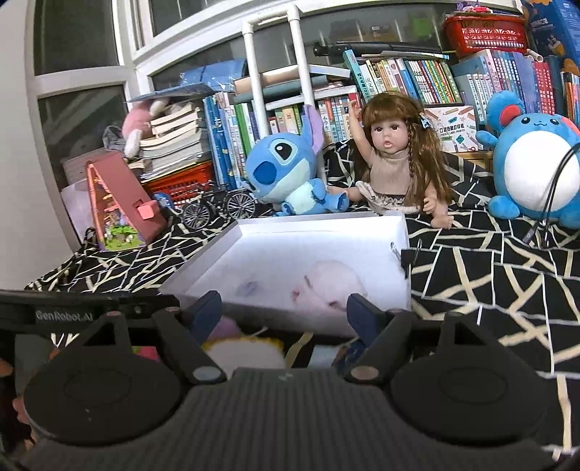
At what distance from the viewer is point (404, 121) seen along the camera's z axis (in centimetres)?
39.2

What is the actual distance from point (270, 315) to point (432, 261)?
21.8 cm

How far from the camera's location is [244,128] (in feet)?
1.937

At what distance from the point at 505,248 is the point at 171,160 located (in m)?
0.704

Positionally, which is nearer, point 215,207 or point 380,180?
point 380,180

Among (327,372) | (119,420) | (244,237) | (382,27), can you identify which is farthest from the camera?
(382,27)

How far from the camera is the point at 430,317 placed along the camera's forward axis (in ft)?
0.771

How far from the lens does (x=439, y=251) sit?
33.1 centimetres

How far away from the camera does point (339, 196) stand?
1.513 ft

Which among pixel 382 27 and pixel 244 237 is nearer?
pixel 244 237

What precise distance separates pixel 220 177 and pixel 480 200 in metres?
0.570

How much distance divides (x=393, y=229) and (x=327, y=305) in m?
0.205

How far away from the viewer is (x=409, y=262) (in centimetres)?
27.2

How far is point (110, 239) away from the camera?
0.608 m

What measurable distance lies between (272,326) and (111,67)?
100.2cm

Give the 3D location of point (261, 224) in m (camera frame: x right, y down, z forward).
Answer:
(-0.047, -0.014, 0.494)

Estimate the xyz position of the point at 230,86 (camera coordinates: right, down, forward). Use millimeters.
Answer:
(-159, -413, 676)

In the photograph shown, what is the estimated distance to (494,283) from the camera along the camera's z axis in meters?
0.242

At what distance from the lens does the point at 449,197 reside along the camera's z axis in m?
0.392

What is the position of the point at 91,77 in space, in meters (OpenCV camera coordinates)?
(-0.647, -0.512, 0.608)

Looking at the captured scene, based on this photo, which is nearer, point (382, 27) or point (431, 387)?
point (431, 387)

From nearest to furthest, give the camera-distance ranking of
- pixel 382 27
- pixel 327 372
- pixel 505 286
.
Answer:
1. pixel 327 372
2. pixel 505 286
3. pixel 382 27

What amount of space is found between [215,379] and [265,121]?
56.8 cm
